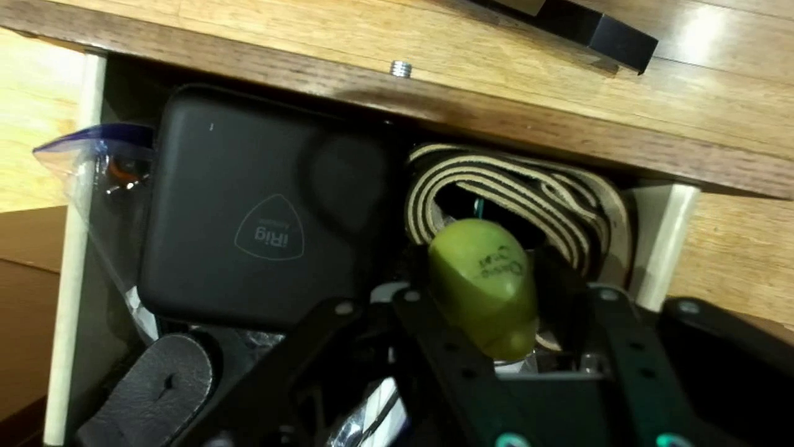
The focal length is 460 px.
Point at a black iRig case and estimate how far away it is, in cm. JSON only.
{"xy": [267, 218], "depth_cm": 22.1}
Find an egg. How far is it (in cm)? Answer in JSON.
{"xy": [487, 280], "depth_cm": 15.3}
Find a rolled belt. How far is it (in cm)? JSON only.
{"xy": [528, 193], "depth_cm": 23.8}
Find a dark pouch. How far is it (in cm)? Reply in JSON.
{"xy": [156, 385], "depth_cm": 25.7}
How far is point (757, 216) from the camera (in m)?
1.112
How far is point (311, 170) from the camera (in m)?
0.222
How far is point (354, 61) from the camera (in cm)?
115.8
